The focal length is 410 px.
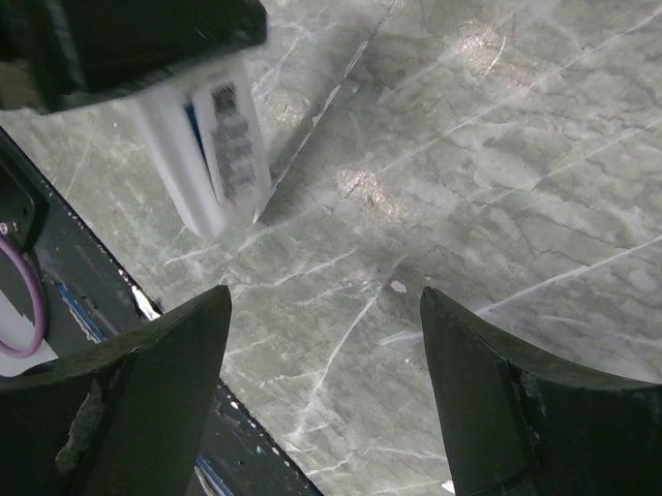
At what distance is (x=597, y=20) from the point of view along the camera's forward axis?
0.148m

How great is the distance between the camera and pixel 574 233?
16.3 centimetres

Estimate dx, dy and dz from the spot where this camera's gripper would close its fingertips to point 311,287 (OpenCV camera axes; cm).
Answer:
(-0.9, 0.4, 7.3)

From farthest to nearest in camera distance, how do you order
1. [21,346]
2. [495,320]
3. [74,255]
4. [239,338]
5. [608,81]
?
1. [21,346]
2. [74,255]
3. [239,338]
4. [495,320]
5. [608,81]

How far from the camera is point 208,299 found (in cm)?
12.7

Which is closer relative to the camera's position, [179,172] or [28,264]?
[179,172]

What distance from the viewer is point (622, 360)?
16.3 centimetres

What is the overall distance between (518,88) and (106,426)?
6.86 inches

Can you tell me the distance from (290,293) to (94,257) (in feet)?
0.558

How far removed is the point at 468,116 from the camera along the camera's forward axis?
17.3 cm

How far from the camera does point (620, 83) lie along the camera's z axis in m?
0.148

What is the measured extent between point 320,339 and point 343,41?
152 mm

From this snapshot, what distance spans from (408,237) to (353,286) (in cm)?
4.0

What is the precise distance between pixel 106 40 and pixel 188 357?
8.4 centimetres

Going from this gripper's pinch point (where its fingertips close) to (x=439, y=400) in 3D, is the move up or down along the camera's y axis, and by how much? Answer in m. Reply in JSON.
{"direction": "down", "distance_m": 0.028}

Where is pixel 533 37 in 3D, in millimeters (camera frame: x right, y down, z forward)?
(76, -81, 158)

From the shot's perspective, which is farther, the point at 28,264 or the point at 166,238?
the point at 28,264

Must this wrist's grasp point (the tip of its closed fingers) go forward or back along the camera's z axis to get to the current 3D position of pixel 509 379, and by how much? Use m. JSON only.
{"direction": "back", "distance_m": 0.079}

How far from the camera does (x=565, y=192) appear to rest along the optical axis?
16.2 cm

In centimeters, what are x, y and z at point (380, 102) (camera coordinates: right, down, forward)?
(1.9, -6.6, 18.8)

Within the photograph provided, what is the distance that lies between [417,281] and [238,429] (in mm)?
161

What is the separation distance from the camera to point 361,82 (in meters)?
0.191

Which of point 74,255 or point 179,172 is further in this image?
point 74,255

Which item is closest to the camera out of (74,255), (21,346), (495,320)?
(495,320)

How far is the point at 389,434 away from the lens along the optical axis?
8.51 inches

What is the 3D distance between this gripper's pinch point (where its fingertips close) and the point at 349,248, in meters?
0.062

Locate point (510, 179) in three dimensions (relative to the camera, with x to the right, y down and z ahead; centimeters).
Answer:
(7.2, -2.8, 17.0)
